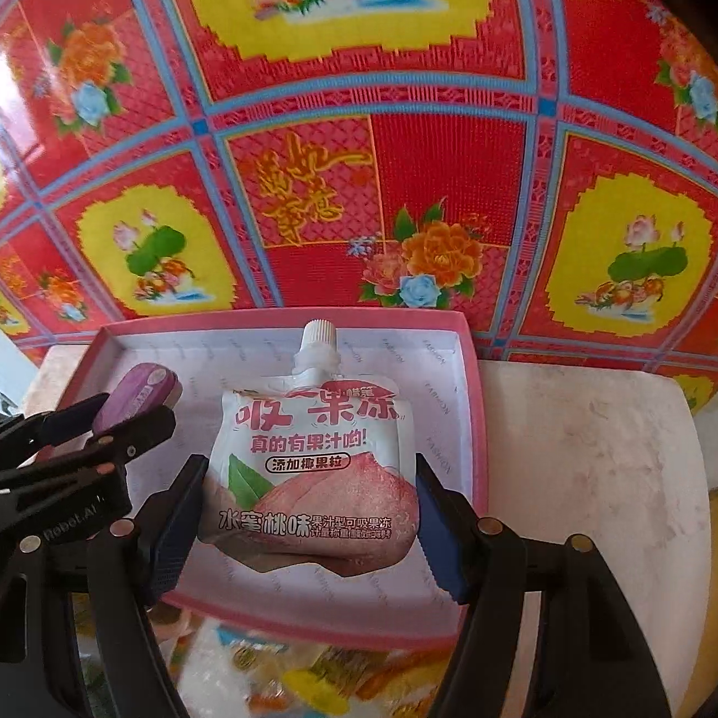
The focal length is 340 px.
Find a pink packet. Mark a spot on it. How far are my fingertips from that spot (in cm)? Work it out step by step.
Where the fingertips would meet: at (311, 462), depth ≈ 12.9 cm
Pink packet: at (312, 462), depth ≈ 10.0 cm
Ahead = object depth - fingertip depth = 10.0 - 12.9 = -2.9 cm
Right of the fingertips ≈ 0.0 cm
Down from the fingertips ≈ -0.8 cm
Distance = √(ahead² + right² + down²) = √((-2.9)² + 0.0² + (-0.8)²) = 3.0 cm
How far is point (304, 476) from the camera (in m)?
0.098
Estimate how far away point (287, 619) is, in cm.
13.2
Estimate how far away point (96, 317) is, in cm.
26.2
